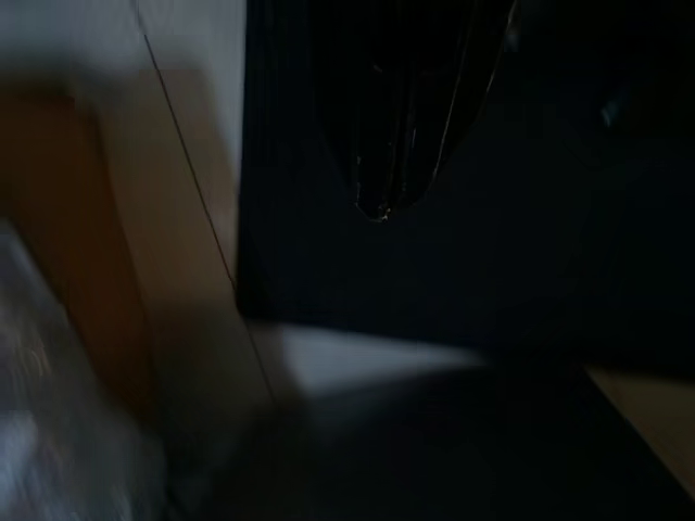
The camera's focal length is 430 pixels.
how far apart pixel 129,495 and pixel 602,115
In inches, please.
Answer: ~28.9 in
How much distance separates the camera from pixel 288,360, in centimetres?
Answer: ~75.7 cm
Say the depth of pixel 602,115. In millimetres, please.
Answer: ~567 mm
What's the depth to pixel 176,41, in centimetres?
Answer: ~61.6 cm
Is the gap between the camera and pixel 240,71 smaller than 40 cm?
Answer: no
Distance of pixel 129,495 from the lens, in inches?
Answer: ~17.7 in
